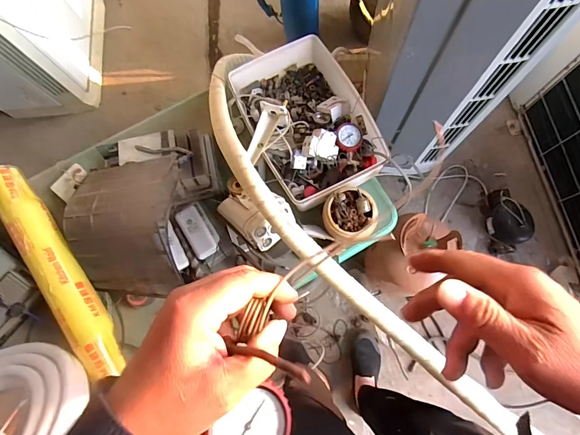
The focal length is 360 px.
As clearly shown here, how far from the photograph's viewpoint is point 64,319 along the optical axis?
81.2 centimetres

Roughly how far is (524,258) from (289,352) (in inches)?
37.42

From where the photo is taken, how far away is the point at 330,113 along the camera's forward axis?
2.956 ft

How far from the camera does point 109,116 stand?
1628mm

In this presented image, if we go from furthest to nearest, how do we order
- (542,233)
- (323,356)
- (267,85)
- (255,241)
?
(542,233)
(323,356)
(267,85)
(255,241)

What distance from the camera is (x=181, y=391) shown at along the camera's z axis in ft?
0.73

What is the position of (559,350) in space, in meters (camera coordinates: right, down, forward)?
(0.158, 0.078, 0.203)

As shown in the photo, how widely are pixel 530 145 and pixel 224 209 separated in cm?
128.0

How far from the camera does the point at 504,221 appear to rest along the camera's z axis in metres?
1.24

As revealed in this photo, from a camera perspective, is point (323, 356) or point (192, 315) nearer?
point (192, 315)

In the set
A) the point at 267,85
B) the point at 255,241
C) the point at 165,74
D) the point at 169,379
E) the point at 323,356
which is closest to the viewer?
the point at 169,379

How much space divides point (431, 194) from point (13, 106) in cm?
178.8

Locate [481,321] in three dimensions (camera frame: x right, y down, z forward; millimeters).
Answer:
(122, 66, 223)

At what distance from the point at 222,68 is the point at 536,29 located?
0.70 meters

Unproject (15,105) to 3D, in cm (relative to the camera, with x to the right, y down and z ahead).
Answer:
(-116.2, -47.5, 158.0)

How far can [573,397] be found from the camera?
200 mm

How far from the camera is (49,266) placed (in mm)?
823

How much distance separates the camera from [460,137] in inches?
44.13

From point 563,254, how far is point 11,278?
5.828 ft

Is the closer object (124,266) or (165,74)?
(124,266)

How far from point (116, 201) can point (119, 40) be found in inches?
48.07

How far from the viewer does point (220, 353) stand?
241mm

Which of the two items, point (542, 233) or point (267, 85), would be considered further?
point (542, 233)
